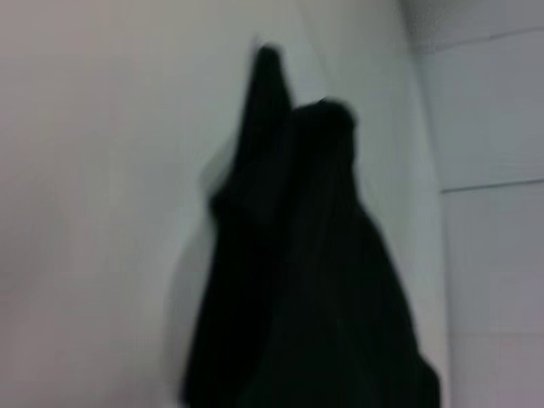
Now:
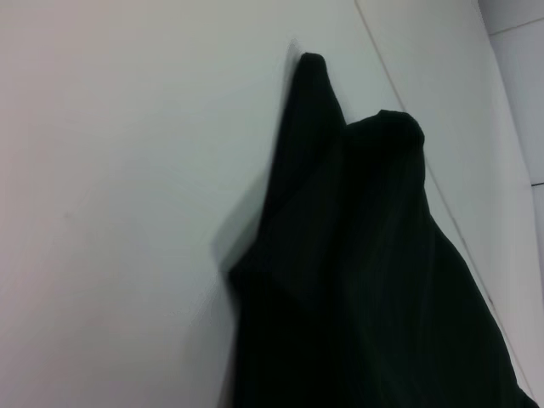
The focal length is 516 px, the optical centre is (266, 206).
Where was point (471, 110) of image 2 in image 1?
[393, 116]
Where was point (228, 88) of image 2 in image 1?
[209, 65]
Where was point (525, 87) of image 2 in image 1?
[440, 102]
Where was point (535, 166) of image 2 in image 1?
[445, 173]
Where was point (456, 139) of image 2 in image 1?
[379, 139]
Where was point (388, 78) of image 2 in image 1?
[327, 77]
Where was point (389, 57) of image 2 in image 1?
[328, 59]
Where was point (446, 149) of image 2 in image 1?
[370, 145]
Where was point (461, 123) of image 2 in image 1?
[383, 125]
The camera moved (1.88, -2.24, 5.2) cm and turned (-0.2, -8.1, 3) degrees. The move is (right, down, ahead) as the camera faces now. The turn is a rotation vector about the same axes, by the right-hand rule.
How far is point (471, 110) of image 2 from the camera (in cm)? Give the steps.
Same point in image 1: (393, 116)
Lens distortion: small
Without the rotation = (393, 116) rotated by (0.2, 8.1, -3) degrees = (469, 101)
Shift in y = 101 - 110 = -9 px, too small to triangulate
Estimated depth: about 64.9 cm
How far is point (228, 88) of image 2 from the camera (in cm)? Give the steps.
Same point in image 1: (209, 65)
Lens distortion: small
Without the rotation = (209, 65) rotated by (0.2, 8.1, -3) degrees = (275, 65)
Shift in x = 275 - 228 = 47 px
Pixels from centre = 275 - 266 = 9 px
Depth = (focal length * move right - pixels from centre * move ahead) / shift = (516 * 1.88 - 9 * 5.2) / 47 = (970.08 - 46.8) / 47 = 923.28 / 47 = 19.6 cm
